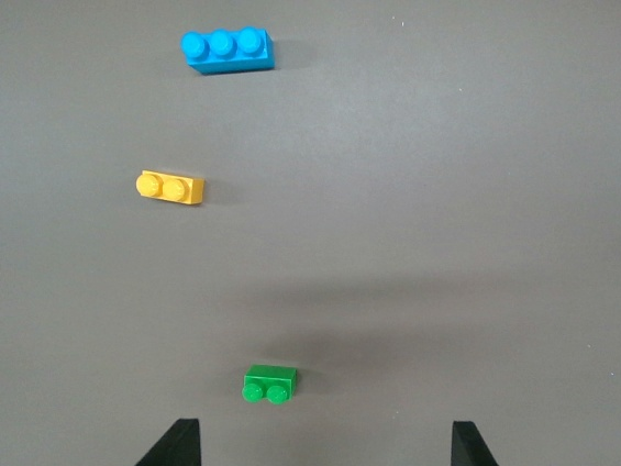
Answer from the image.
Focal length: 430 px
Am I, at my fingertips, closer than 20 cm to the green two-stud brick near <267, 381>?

No.

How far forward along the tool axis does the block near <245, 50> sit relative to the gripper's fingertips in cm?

33.2 cm.

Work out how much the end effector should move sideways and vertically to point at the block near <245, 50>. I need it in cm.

Left: 11.2 cm, up: 27.7 cm.

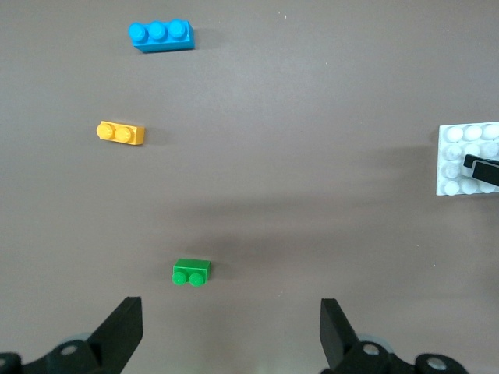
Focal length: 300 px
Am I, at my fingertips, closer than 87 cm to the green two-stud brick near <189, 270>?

Yes.

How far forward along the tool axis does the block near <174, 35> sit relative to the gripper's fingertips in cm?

33.1 cm.

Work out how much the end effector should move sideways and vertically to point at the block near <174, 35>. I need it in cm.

Left: 11.2 cm, up: 27.7 cm.

